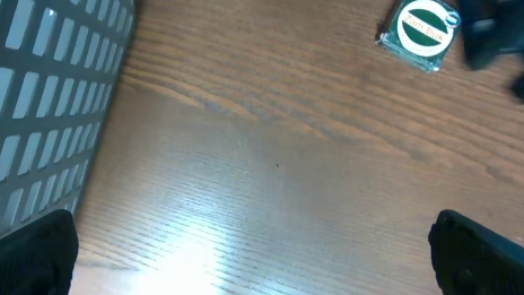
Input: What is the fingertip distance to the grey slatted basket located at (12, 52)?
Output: ~15.8 cm
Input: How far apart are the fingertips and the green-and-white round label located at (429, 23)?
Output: ~33.5 cm
